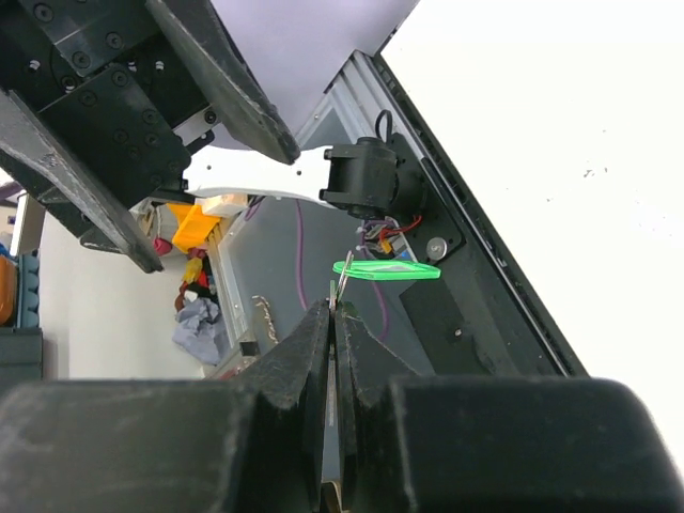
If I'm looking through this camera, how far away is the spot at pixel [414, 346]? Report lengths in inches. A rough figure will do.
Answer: Somewhere near 22 inches.
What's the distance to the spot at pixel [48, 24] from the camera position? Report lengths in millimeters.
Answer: About 156 millimeters from the camera.
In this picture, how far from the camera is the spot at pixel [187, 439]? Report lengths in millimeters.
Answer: I'd estimate 31 millimeters.
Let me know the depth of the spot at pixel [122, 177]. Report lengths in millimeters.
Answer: 183 millimeters or so.
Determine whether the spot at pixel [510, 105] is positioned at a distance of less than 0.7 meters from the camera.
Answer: yes
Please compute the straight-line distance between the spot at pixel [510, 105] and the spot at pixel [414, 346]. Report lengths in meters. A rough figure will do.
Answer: Around 0.32 meters, point to point.
